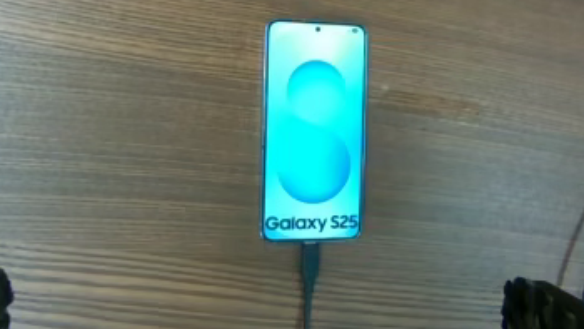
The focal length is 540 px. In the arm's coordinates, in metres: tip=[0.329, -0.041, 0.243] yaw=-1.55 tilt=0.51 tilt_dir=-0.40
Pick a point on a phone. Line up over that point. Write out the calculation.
Phone: at (316, 50)
Going straight down, the gripper lands at: (175, 165)
Offset right in the picture ≈ 0.091 m
Offset up in the picture ≈ 0.075 m
Picture right, in the arm's axes = (cos(yaw), sin(yaw)) = (cos(-1.55), sin(-1.55)) = (0.021, -1.000)
Picture up, in the arm's axes = (-sin(yaw), cos(yaw)) = (1.000, 0.021)
Move = offset right × picture right + offset up × picture up = 0.091 × (0.021, -1.000) + 0.075 × (1.000, 0.021) = (0.077, -0.089) m
Target = tip + move = (0.329, -0.041) + (0.077, -0.089) = (0.406, -0.130) m
Length of the move = √(0.077² + (-0.089)²) = 0.118 m
Lined up before the move (within 0.02 m)? 0.118 ≥ 0.02, so no
